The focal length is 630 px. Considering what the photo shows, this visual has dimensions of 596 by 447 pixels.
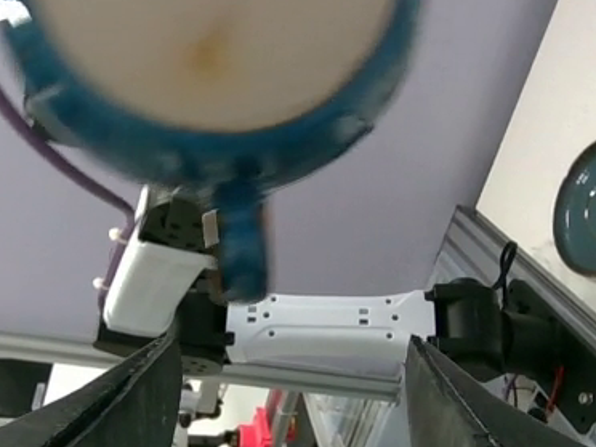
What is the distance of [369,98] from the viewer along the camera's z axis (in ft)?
0.40

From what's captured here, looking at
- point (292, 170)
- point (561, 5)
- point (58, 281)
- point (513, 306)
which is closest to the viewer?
point (292, 170)

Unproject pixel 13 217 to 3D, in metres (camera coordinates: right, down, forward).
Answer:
(-0.348, -0.007, 0.780)

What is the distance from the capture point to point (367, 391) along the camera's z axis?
963 mm

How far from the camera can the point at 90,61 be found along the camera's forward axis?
0.11 m

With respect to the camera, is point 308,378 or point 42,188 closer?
point 42,188

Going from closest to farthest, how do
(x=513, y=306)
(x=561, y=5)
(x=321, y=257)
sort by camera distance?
(x=513, y=306) < (x=561, y=5) < (x=321, y=257)

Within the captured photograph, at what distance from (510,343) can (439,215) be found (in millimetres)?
321

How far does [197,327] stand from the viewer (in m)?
0.57

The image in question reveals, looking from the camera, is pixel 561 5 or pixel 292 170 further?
pixel 561 5

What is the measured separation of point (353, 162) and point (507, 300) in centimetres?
27.0

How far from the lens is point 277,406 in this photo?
148.7cm

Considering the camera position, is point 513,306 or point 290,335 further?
point 513,306

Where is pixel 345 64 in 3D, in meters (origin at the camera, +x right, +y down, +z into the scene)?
(0.009, -0.029, 0.120)

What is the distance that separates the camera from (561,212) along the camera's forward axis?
657 mm

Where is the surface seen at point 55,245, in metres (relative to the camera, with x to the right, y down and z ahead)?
(-0.306, 0.029, 0.800)

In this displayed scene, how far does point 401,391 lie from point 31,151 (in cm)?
62.5

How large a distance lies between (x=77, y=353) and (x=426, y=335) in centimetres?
50.1

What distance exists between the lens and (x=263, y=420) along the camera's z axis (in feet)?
5.04

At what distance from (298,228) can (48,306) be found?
34.7cm

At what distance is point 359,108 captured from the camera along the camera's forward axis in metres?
0.12

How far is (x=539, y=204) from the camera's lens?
72.2 cm

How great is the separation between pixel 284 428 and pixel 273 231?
31.82 inches
